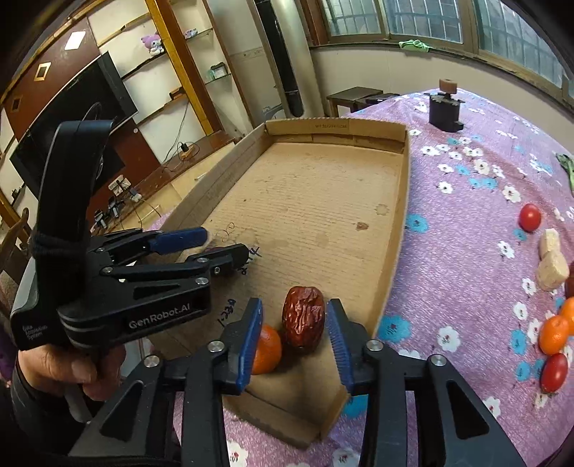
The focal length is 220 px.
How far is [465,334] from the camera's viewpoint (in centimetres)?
11.2

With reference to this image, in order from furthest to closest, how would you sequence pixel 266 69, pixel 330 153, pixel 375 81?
pixel 266 69, pixel 375 81, pixel 330 153

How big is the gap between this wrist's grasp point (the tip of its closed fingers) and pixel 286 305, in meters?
0.009

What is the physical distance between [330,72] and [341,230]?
1.988m

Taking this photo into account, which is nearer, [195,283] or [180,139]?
[195,283]

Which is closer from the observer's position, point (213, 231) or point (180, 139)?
point (213, 231)

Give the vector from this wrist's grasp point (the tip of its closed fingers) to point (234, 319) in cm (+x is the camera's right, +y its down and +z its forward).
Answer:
(-4.5, 1.7, 2.7)

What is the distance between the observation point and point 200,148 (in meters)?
1.575

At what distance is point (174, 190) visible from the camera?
4.809ft

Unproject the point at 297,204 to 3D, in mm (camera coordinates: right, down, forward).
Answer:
(5, -42, 214)

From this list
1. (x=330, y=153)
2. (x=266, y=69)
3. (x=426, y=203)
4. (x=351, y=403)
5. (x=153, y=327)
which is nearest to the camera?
(x=153, y=327)

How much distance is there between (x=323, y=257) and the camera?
0.571 ft

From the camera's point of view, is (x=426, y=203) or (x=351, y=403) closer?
(x=351, y=403)

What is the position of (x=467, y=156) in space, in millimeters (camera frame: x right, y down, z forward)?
(241, -124, 213)

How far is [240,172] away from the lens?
0.880 feet

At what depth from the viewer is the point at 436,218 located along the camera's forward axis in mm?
177

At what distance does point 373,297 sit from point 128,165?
210.1 centimetres

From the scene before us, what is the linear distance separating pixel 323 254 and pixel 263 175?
13.7 centimetres

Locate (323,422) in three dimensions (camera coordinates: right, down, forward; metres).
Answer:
(0.019, 0.105, 0.101)

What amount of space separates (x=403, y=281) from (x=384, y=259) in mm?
23

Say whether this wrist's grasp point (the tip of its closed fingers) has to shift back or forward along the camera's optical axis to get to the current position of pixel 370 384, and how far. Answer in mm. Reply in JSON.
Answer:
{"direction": "back", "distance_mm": 65}

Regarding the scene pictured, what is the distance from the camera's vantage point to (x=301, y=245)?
0.185 m

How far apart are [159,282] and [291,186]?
0.572ft

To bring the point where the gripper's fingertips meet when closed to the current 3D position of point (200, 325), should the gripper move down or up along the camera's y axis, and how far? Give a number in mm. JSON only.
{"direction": "down", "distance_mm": 26}

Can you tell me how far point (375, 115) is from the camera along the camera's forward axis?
319 millimetres

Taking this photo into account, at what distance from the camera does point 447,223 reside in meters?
0.171

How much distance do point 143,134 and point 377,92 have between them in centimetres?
187.6
